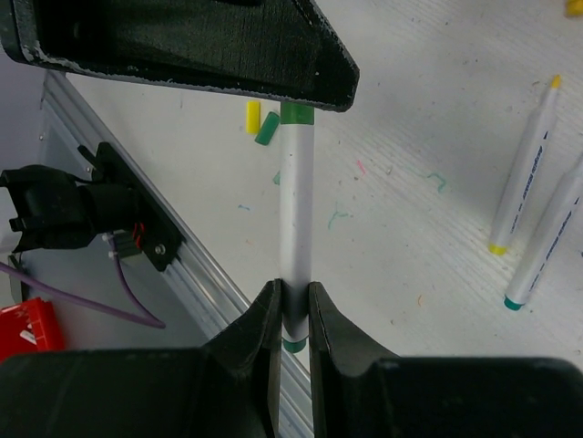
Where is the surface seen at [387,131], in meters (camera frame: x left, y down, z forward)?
(-0.068, -0.071, 0.272)

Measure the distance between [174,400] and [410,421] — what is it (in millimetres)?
21

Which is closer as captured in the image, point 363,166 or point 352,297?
point 363,166

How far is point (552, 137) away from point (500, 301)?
0.112 m

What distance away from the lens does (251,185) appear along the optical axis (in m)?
0.363

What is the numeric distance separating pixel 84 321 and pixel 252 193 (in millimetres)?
509

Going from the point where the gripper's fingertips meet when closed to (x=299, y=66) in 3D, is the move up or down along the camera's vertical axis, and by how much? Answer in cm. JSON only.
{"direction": "up", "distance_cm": 6.1}

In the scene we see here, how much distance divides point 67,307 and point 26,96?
39.2cm

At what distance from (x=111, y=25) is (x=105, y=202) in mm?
379

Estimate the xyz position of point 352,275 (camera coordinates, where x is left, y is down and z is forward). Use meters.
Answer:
(-0.047, 0.044, 0.313)

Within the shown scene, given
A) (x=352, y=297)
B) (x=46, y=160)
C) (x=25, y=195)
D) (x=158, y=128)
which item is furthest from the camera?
(x=46, y=160)

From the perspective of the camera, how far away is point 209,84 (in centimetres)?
9.6

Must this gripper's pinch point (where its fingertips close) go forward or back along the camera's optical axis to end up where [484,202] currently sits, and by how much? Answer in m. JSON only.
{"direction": "forward", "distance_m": 0.093}

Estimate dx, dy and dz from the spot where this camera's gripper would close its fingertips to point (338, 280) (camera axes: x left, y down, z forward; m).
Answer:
(-0.037, 0.032, 0.174)

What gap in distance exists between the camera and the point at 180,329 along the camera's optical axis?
0.480m

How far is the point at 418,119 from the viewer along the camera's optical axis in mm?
257

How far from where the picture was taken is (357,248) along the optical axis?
30.6 centimetres

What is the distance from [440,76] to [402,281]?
0.154 metres

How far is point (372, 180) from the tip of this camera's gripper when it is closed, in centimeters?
15.9

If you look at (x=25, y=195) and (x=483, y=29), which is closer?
(x=483, y=29)

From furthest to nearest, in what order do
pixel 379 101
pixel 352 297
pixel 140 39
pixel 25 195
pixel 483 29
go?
pixel 25 195 > pixel 352 297 > pixel 379 101 > pixel 483 29 > pixel 140 39

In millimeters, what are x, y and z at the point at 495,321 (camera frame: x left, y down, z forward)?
(-139, 69, 252)

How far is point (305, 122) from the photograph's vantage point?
130 mm

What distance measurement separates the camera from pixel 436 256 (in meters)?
0.268

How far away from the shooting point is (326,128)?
0.991 feet

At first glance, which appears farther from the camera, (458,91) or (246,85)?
(458,91)

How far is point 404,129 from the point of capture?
26.4 cm
